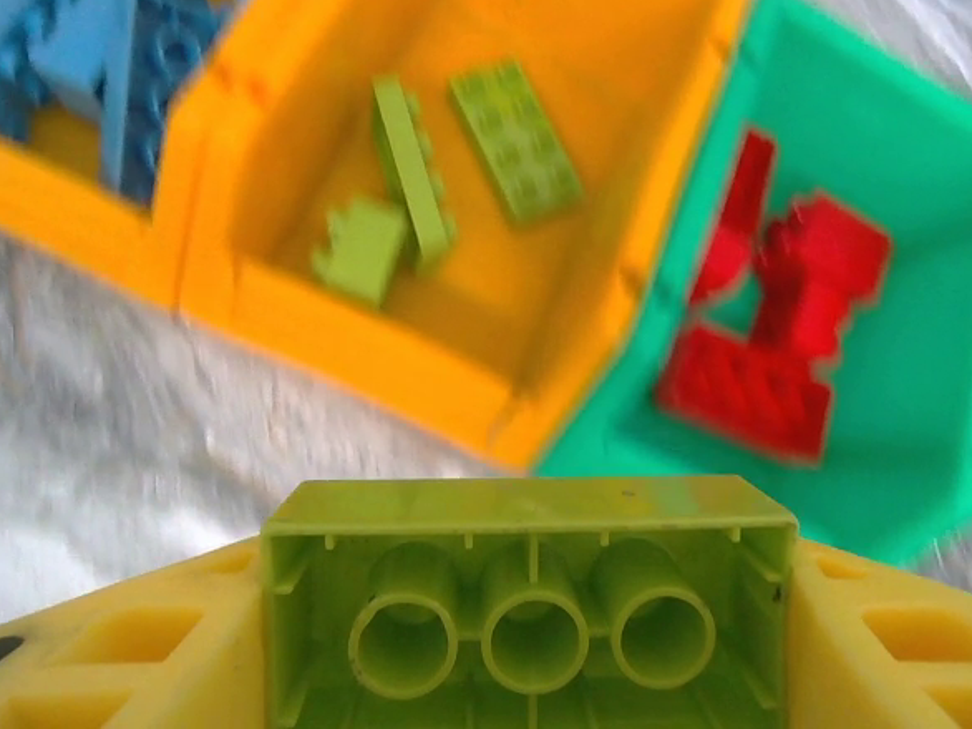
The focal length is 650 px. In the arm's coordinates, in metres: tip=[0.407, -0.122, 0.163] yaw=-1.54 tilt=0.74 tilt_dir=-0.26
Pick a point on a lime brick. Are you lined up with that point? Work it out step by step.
Lime brick: pixel (528, 598)
Going straight down, the gripper lands at: (529, 576)
Error right in the picture: about -0.006 m
Error up in the picture: about 0.000 m
Picture right, in the arm's axes = (cos(yaw), sin(yaw)) = (cos(-1.54), sin(-1.54)) = (0.031, -1.000)
Picture up, in the arm's axes = (-sin(yaw), cos(yaw)) = (1.000, 0.031)
Move = error right * picture right + error up * picture up = -0.006 * (0.031, -1.000) + 0.000 * (1.000, 0.031) = (0.000, 0.006) m
Goal = tip + move = (0.407, -0.122) + (0.000, 0.006) = (0.407, -0.116) m
Length of the move = sqrt(0.000^2 + 0.006^2) = 0.006 m
Lined up (within 0.02 m)? 0.006 < 0.02, so yes
